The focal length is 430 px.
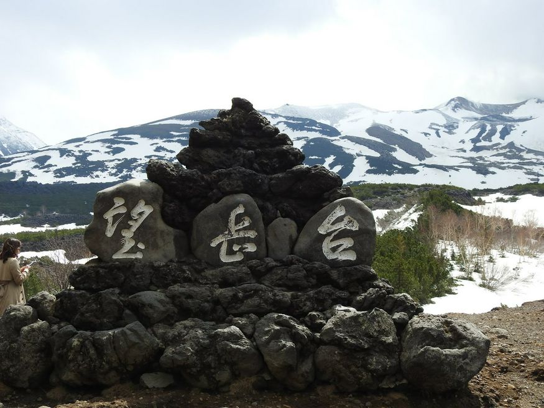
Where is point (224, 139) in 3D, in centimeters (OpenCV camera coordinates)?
(-84, -113, 763)

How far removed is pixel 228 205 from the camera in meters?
6.71

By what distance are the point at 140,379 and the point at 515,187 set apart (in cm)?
6640

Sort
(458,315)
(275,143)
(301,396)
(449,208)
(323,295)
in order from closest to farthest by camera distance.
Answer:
(301,396) < (323,295) < (275,143) < (458,315) < (449,208)

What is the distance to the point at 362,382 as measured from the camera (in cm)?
541

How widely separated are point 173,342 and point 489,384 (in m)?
4.24

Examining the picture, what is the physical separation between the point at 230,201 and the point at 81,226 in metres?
50.4

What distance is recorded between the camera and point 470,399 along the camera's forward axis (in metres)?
5.41

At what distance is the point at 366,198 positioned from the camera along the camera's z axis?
50.5m

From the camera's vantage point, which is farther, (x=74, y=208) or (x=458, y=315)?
(x=74, y=208)

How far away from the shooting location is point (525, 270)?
23.8 meters

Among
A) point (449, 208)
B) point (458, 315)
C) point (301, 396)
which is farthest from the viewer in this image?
point (449, 208)

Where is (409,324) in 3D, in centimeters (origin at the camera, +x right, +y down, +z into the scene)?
(184, 161, 582)

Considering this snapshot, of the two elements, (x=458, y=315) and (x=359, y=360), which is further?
(x=458, y=315)

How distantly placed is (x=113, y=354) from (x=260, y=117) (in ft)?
15.1

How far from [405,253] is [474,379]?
12642mm

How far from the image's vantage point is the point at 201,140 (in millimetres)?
7477

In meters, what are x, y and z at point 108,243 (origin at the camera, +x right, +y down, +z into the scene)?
(-2.43, 0.59, 6.45)

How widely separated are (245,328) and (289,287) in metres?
1.02

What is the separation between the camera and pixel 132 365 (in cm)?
542

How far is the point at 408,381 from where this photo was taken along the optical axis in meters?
5.51

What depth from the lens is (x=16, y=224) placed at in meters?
53.3

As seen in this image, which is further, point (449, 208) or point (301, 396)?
point (449, 208)
